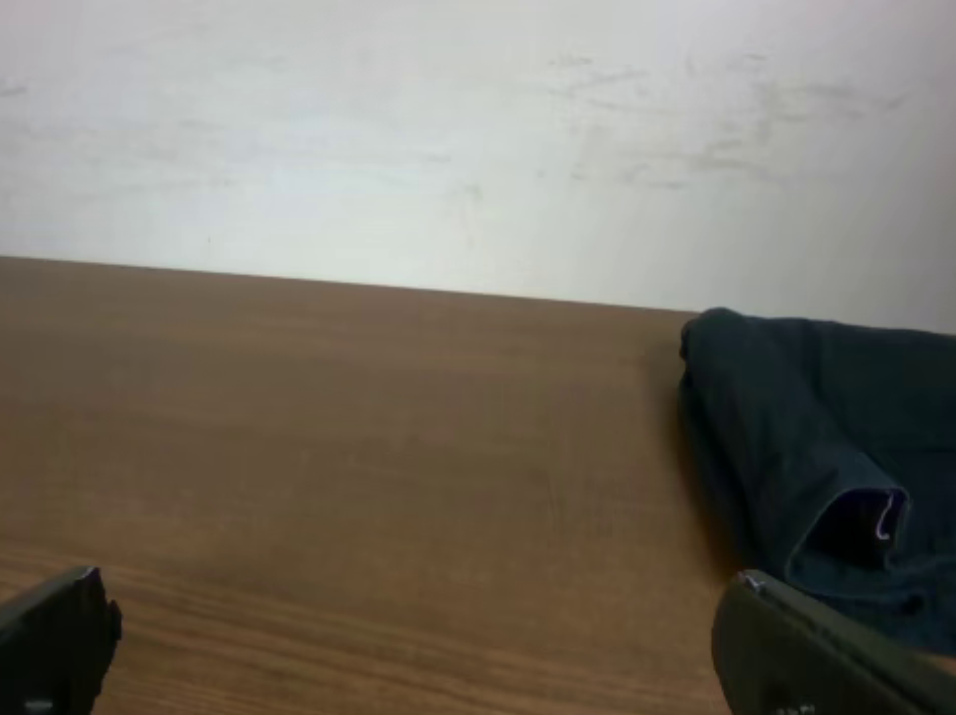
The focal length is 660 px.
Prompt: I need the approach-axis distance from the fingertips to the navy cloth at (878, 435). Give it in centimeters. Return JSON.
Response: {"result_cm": 23.7}

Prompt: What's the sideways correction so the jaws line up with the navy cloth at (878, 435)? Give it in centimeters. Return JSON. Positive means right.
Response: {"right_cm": 25.4}

